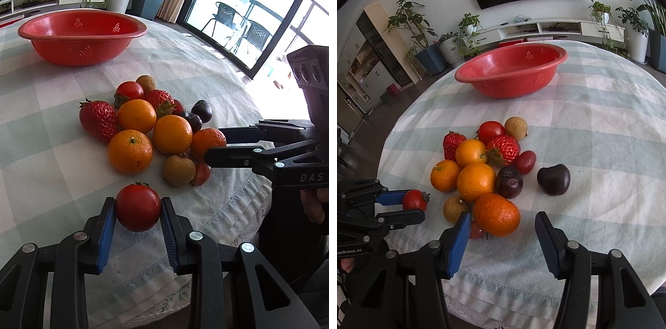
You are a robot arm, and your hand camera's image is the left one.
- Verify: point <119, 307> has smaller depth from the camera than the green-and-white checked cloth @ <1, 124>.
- yep
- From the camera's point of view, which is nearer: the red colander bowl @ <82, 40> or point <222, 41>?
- the red colander bowl @ <82, 40>
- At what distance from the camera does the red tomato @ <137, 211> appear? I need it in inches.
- 4.1 inches
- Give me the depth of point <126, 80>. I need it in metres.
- 0.211 metres
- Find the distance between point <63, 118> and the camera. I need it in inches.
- 5.9 inches
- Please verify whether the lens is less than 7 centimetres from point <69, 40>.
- nope
